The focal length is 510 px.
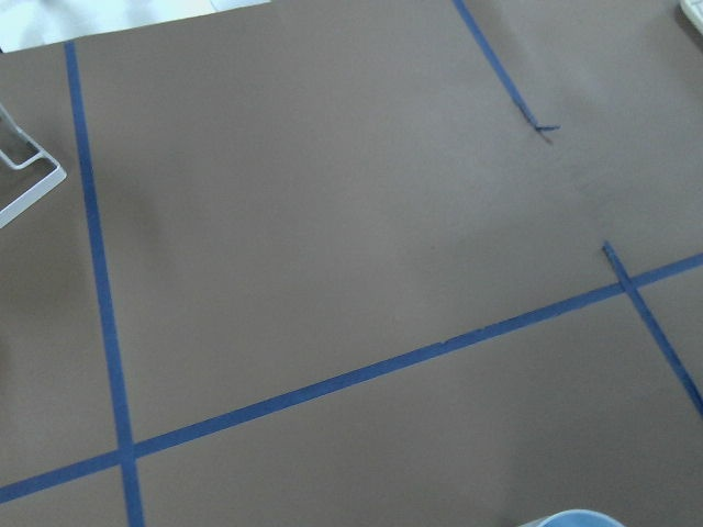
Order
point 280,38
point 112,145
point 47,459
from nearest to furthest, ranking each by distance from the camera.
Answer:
point 47,459
point 112,145
point 280,38

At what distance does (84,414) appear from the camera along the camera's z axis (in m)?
0.354

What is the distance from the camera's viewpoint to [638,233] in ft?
1.460

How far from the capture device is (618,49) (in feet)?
1.778

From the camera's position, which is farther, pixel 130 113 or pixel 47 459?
pixel 130 113

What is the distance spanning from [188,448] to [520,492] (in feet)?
0.751

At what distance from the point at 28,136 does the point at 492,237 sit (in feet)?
1.338

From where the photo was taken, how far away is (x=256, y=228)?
424 mm

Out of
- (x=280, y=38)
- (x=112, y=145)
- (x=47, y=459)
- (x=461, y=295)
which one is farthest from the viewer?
(x=280, y=38)

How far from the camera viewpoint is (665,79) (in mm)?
528

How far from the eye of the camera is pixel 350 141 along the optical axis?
0.469 meters

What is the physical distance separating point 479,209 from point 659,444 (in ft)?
0.737

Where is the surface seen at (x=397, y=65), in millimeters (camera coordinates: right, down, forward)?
(45, -202, 513)

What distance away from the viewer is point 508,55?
0.528 meters

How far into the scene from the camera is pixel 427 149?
1.543 ft

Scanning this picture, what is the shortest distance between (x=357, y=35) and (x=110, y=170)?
27.8 cm

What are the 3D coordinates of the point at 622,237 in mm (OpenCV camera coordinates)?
(234, -25, 442)

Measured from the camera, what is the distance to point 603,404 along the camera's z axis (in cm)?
37.9

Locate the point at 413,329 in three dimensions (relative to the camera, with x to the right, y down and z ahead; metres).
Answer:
(0.047, 0.049, 0.395)

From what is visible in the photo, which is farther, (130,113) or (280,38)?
(280,38)

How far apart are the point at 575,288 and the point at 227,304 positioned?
280 mm

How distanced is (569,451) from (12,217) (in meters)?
0.466

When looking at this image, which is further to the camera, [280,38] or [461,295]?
[280,38]
